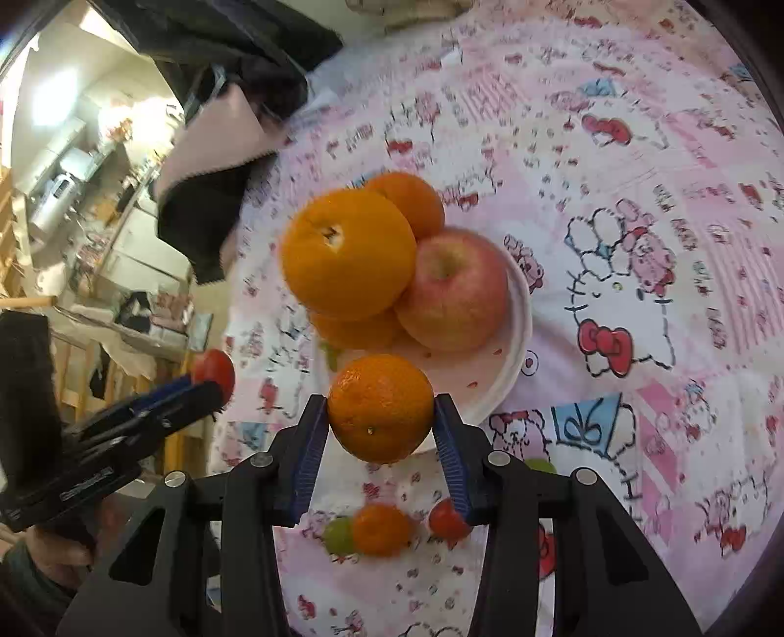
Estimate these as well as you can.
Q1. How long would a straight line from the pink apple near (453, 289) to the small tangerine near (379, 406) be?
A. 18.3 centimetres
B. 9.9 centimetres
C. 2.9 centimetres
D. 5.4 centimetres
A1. B

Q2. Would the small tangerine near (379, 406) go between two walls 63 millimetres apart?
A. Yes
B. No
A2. A

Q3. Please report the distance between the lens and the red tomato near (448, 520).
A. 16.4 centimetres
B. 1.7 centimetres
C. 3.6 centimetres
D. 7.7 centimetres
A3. A

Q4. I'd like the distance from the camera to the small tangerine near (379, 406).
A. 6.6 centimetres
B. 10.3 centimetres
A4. B

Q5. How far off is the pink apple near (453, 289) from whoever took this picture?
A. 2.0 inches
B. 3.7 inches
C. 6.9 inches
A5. C

